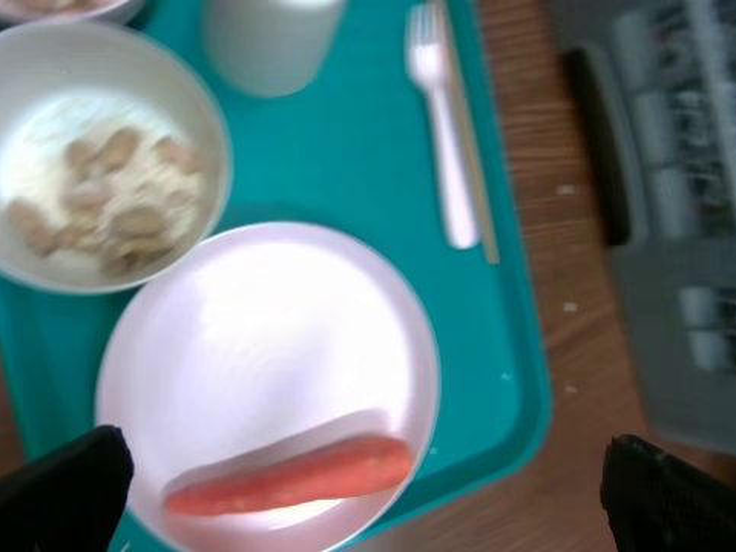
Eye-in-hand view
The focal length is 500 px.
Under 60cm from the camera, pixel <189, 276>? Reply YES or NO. YES
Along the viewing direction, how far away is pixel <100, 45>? 22.2cm from the camera.
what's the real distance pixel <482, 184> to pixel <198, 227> Estimated: 19.2cm.
